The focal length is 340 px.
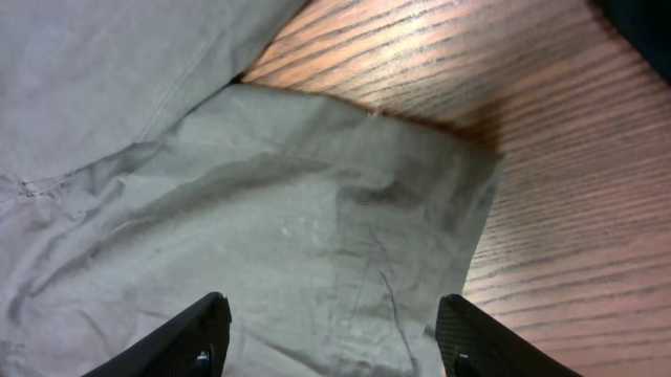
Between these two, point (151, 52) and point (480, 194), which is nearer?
point (480, 194)

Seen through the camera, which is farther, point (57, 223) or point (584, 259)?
point (57, 223)

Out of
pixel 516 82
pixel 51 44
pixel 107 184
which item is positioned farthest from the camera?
pixel 107 184

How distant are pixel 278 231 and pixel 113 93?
0.432 ft

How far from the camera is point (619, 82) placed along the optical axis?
0.126 metres

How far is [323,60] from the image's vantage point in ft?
0.518

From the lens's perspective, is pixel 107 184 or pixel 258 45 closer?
pixel 258 45

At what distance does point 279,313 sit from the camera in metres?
0.237

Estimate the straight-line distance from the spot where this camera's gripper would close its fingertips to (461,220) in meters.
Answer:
0.098

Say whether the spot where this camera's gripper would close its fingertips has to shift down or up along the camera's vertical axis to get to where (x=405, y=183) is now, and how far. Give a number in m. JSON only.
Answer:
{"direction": "up", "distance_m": 0.037}

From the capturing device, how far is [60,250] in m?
0.288

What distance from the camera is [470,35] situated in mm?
135

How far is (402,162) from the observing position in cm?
16.5

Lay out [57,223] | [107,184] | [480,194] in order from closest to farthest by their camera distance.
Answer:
[480,194]
[107,184]
[57,223]

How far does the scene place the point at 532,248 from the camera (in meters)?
0.161

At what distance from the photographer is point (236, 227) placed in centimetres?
21.7

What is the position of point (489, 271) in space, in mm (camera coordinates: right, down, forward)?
(80, 43, 173)

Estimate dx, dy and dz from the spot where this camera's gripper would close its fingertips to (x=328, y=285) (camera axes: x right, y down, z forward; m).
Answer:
(-0.002, 0.026, 0.117)

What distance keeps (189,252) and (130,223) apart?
50mm

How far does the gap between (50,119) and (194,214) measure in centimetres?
12.3

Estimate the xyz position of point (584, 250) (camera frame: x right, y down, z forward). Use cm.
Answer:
(11.5, 2.9, 15.4)

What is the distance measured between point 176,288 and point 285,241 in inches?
4.61

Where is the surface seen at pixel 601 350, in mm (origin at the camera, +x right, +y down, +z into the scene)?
(136, 83, 170)

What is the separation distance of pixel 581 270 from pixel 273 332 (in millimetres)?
195

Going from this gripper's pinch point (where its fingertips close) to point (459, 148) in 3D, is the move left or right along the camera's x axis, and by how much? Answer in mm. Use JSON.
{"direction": "right", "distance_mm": 58}

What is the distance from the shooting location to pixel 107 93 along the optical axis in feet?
0.682

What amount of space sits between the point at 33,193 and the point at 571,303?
1.250 feet
